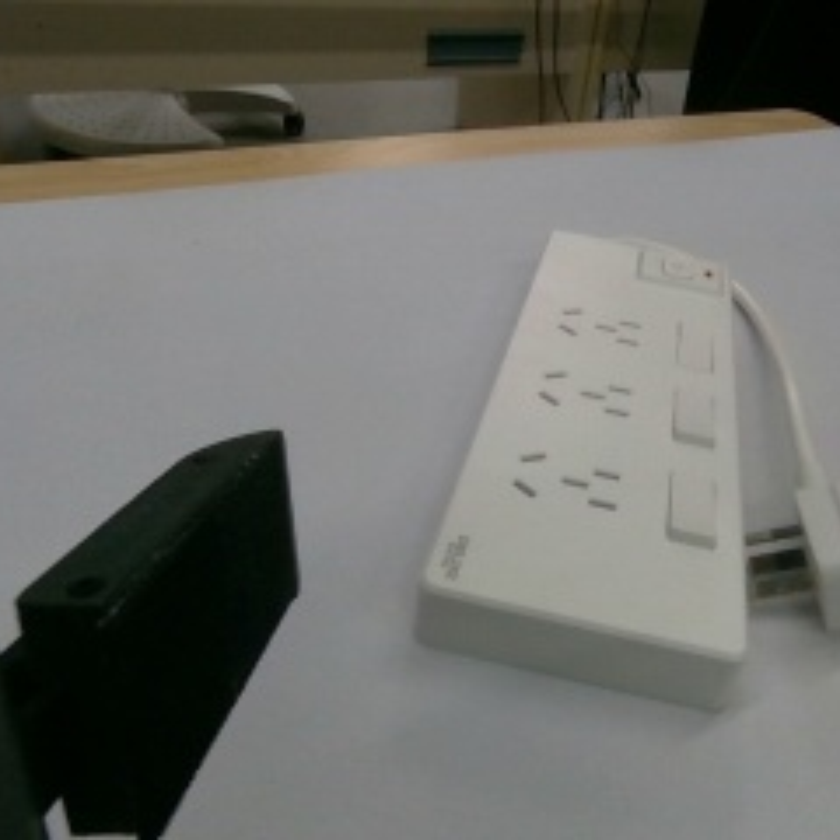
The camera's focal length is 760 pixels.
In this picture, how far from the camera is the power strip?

202 millimeters.

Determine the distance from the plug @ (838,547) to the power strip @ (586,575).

72 millimeters.

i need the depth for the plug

211 millimeters.

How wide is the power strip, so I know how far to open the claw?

84 millimeters.

